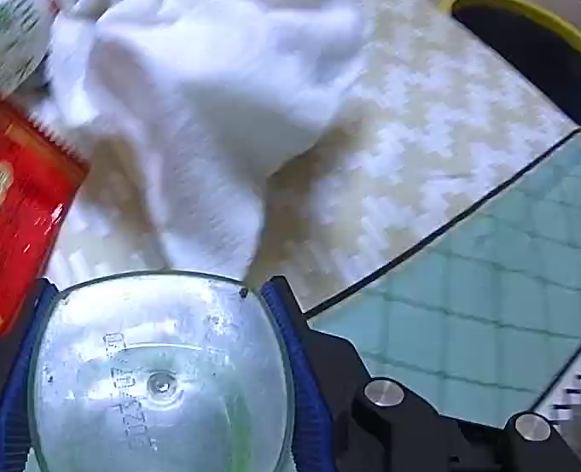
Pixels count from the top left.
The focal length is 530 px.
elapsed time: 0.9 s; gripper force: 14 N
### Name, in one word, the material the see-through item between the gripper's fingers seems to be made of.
Plastic

### what is distance of the white towel at pixel <209, 84> to the camera
[centimetres]
15.4 centimetres.

### camera distance: the spot at pixel <196, 174> less than the spot at pixel <128, 210>?
Yes.

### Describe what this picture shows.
A gripper with blue ridged pads holds a clear container above a patterned surface with a crumpled white cloth and a shiny red item, beside a pale green area with a grid pattern.

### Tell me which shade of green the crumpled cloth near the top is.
The crumpled cloth isn't green; it is white.

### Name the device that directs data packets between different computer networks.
A router

### Give the 3D distance separating the white towel at pixel <209, 84> and the spot at pixel <554, 51>. [centimetres]
52.8 centimetres.

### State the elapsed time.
The elapsed time is 0.9 s.

